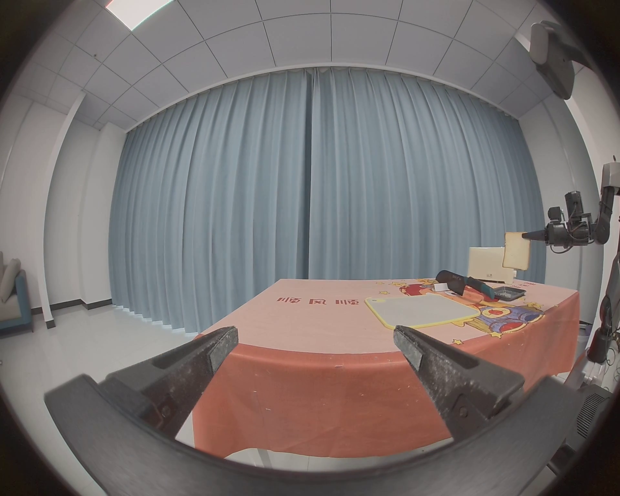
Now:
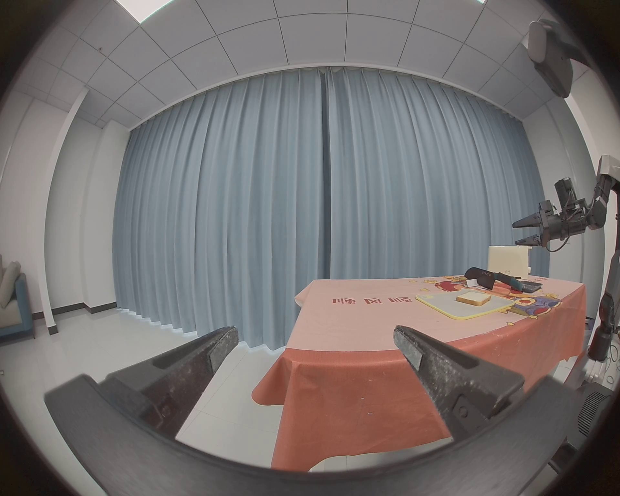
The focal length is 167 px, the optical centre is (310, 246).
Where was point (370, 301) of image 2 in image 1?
[316, 301]
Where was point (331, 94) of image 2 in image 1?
[316, 94]
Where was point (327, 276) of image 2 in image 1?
[305, 276]
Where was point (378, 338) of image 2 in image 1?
[287, 338]
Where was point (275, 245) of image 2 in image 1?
[256, 245]
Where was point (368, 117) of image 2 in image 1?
[353, 117]
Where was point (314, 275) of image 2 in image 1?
[293, 275]
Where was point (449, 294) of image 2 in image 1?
[408, 298]
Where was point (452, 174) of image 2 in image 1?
[440, 174]
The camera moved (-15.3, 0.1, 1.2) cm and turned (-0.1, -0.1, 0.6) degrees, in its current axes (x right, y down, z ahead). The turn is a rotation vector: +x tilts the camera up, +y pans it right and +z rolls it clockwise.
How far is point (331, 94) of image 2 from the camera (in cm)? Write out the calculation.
Match in image 1: (316, 94)
Lens distortion: too large to triangulate
Depth ~ 123.1 cm
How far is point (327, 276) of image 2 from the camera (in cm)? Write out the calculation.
Match in image 1: (305, 276)
Lens distortion: small
With the camera's turn undone = (305, 276) rotated by (0.1, 0.1, -0.6) degrees = (306, 276)
Disparity in x = 306 - 327 = -21 px
Pixels from centre = 306 - 310 = -4 px
Depth = (focal length * move right - pixels from centre * move ahead) / disparity = (167 * (-15.3) - (-4) * 1.2) / (-21) = (-2555.1 - (-4.8)) / (-21) = -2550.3 / (-21) = 121.4 cm
